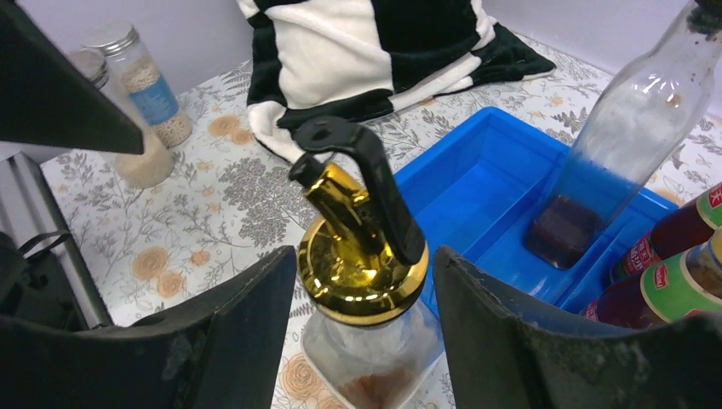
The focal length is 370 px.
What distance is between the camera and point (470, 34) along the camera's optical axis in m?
0.520

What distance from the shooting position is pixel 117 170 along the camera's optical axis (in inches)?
17.53

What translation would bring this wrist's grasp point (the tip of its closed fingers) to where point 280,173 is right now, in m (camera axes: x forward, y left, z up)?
(0.316, 0.105, 0.063)

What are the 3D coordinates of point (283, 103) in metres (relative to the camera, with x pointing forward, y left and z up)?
(0.506, 0.111, 0.145)

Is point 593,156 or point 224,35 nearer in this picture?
point 593,156

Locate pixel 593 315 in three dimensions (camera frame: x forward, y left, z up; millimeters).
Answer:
(260, -163, -76)

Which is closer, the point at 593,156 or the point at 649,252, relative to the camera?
the point at 593,156

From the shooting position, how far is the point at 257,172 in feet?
1.539

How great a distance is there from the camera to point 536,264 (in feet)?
1.211

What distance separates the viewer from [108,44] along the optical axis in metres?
0.388

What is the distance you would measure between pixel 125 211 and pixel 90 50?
0.181m

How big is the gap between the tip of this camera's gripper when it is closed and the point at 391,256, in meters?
0.056

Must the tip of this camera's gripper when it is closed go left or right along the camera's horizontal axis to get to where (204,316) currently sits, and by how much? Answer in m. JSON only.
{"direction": "left", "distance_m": 0.033}

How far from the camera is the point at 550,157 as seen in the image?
361 mm

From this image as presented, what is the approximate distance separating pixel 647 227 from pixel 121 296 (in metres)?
0.515

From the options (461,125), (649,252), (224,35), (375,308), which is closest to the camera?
(375,308)

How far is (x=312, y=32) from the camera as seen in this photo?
1.473 ft

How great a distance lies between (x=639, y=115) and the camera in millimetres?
222

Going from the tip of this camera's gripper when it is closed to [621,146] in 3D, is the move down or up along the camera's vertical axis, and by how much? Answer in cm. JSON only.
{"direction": "up", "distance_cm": 5.9}

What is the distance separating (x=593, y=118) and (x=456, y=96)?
0.306 meters

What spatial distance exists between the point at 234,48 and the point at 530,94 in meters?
0.485

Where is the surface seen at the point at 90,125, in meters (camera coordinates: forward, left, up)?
(0.170, 0.128, 0.039)

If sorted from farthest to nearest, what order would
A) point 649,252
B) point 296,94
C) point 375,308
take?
point 296,94 > point 649,252 > point 375,308

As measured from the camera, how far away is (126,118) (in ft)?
0.570

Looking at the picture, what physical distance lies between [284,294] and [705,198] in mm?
284

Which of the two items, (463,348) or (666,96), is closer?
(463,348)

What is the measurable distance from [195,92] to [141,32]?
0.339 ft
